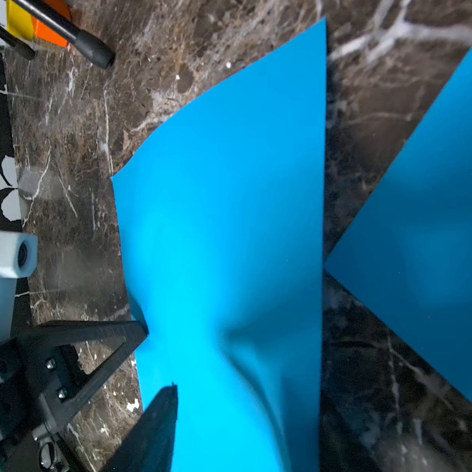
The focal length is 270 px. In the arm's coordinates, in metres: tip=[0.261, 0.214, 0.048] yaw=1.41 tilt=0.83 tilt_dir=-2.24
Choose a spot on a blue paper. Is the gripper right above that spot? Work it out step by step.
Blue paper: pixel (224, 228)
Where the gripper would land: (239, 392)
Offset right in the image ≈ -0.040 m
Offset up in the image ≈ 0.052 m
Image right, in the arm's axes = (cos(yaw), sin(yaw)) = (cos(1.41), sin(1.41)) = (0.160, 0.987)
Image up, in the arm's axes = (-sin(yaw), cos(yaw)) = (-0.987, 0.160)
Move = offset right × image right + offset up × image up = -0.040 × (0.160, 0.987) + 0.052 × (-0.987, 0.160) = (-0.058, -0.031) m
Target = tip + move = (0.261, 0.214) + (-0.058, -0.031) = (0.203, 0.183) m
Length of the move = √((-0.058)² + (-0.031)²) = 0.066 m
Lined up (within 0.02 m)? 0.066 ≥ 0.02, so no
